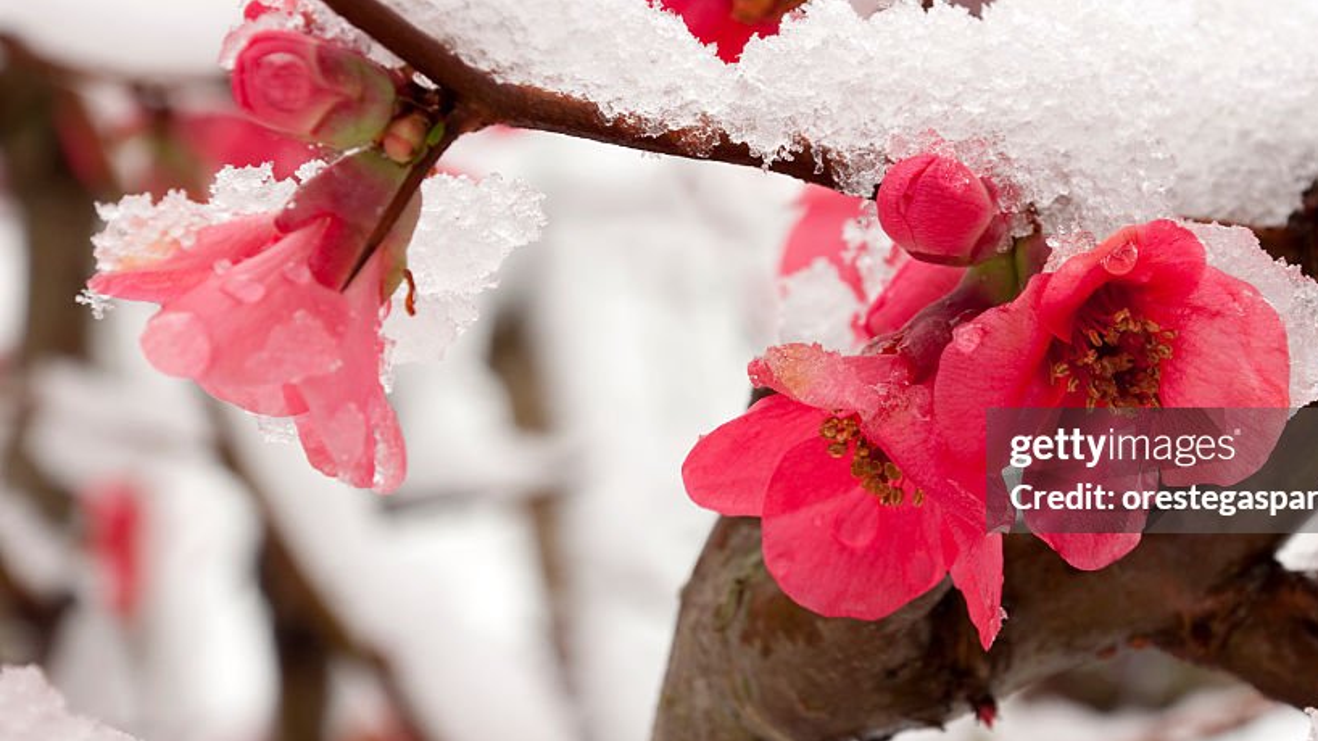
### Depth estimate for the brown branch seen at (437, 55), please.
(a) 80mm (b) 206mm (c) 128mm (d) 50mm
b

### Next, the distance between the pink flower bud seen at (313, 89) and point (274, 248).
20mm.

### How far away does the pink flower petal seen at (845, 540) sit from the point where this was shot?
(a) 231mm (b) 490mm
a

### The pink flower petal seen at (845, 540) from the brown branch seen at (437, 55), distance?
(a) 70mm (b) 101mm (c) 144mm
a

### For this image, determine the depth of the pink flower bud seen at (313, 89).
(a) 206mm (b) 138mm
a

